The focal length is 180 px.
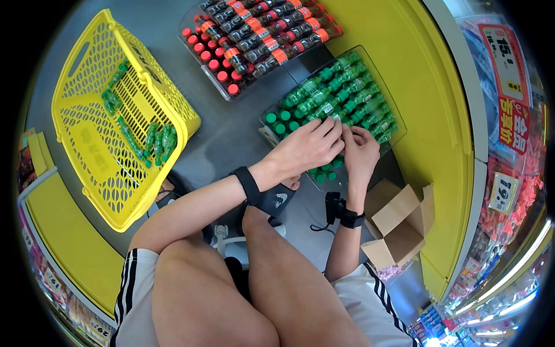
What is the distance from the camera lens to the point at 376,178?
60.0 cm

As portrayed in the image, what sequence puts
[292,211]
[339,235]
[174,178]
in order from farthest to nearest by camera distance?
[292,211]
[174,178]
[339,235]

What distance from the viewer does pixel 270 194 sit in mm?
465

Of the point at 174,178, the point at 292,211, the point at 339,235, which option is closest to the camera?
the point at 339,235

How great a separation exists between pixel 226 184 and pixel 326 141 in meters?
0.181

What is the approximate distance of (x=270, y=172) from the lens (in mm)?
300

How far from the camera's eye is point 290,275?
0.652 ft

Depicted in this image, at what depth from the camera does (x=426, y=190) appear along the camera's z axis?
396 millimetres

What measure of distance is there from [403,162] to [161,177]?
64.8 cm

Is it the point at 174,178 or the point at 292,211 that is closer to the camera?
the point at 174,178

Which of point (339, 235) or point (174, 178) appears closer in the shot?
point (339, 235)

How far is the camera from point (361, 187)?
317 millimetres

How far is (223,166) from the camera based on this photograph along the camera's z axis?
486mm

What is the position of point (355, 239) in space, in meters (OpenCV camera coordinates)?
(0.142, 0.123, 0.341)

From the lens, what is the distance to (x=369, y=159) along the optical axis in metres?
0.318

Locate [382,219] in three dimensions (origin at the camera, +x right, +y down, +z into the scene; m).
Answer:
(0.261, 0.108, 0.434)

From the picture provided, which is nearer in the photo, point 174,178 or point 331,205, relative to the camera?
point 331,205

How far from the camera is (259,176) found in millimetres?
289

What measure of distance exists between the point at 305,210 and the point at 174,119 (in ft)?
1.586

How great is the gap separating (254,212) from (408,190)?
43.1cm

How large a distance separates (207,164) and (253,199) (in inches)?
10.73

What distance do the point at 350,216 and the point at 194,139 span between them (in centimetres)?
44.8

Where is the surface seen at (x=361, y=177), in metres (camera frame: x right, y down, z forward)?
(0.141, -0.006, 0.316)
